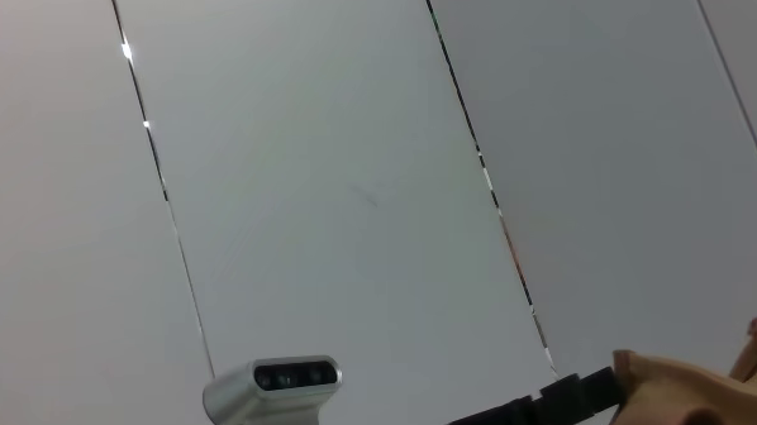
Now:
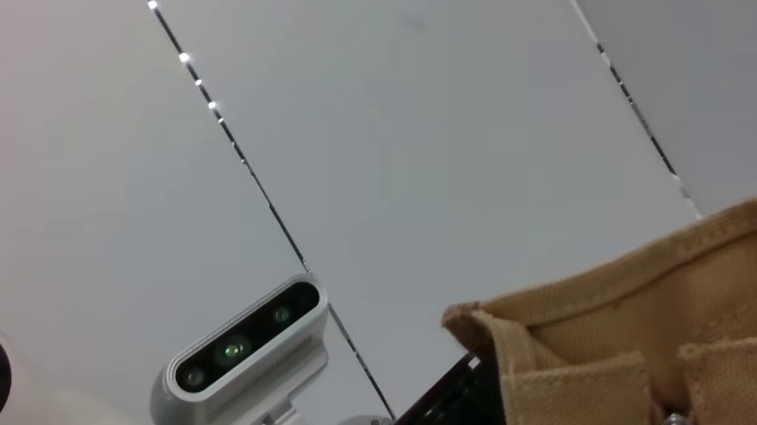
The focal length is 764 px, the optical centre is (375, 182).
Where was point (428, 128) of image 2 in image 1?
[365, 287]
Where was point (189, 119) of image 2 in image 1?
[157, 223]
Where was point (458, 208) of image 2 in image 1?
[375, 366]
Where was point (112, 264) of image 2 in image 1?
[42, 338]
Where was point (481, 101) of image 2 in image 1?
[415, 276]
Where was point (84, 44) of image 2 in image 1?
[85, 135]
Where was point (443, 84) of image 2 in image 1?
[386, 252]
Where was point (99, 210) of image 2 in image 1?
[48, 284]
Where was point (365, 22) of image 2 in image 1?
[333, 182]
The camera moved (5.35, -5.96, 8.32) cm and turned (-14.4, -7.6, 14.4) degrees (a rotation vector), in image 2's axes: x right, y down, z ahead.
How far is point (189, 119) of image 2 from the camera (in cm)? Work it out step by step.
Same point in image 1: (157, 223)
Lens distortion: small
Without the rotation = (157, 223) rotated by (14.4, 7.6, -14.4) degrees = (254, 72)
Parallax in x = 254 − 189 = 65 px
Pixels from centre = 254 − 375 = -121 px
Depth = (focal length × move right − pixels from centre × move ahead) / parallax = (764 × 5.35 − (-121) × 8.32) / 65 = (4087.4 − (-1006.72)) / 65 = 5094.12 / 65 = 78.4 cm
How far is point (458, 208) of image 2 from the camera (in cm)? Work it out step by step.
Same point in image 1: (375, 366)
Lens distortion: small
Without the rotation = (375, 366) rotated by (14.4, 7.6, -14.4) degrees = (496, 155)
Parallax in y = 155 − 208 = -53 px
Pixels from centre = 155 − 182 = -27 px
Depth = (focal length × move down − pixels from centre × move ahead) / parallax = (764 × (-5.96) − (-27) × 8.32) / (-53) = (-4553.44 − (-224.64)) / (-53) = -4328.8 / (-53) = 81.7 cm
